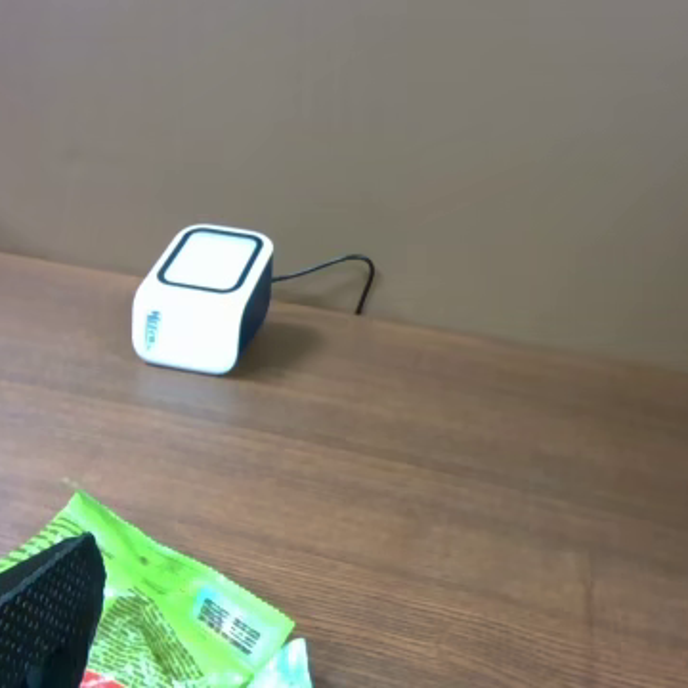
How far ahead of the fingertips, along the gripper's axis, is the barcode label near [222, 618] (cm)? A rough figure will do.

12 centimetres

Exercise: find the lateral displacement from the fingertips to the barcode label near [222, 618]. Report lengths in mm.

77 millimetres to the left

